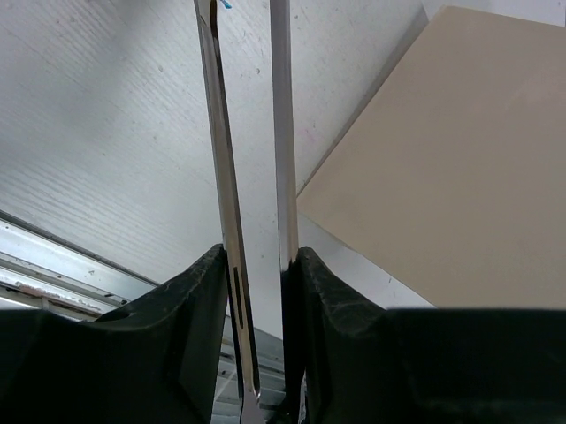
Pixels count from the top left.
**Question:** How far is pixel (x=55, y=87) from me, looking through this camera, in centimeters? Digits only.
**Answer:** 20.5

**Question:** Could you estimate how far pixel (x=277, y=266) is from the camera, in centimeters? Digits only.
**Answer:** 37.4

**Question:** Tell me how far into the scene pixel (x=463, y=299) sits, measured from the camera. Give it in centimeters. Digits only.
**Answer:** 24.1

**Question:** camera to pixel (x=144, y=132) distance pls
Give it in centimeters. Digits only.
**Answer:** 24.4

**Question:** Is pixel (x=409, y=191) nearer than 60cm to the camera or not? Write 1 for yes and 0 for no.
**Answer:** 1

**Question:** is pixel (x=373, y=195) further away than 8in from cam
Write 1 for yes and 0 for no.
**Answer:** 1

